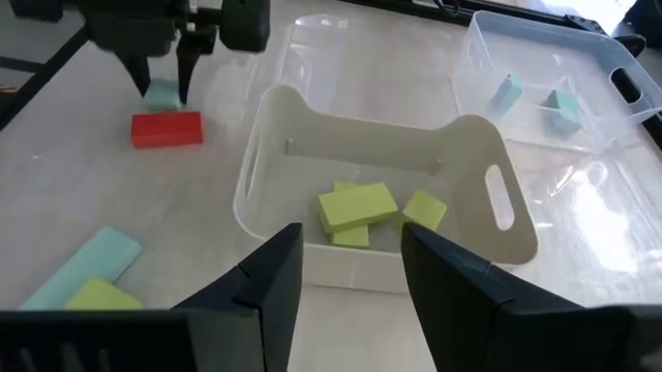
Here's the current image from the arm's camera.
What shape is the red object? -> It is a rectangular block.
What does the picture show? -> A robot gripper's view of a pale tabletop with coloured blocks, some of them in a cream bin and a clear bin, while another dark gripper is at the upper left.
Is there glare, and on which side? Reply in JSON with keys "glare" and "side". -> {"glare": true, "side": "right"}
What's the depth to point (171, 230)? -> 26.4 cm
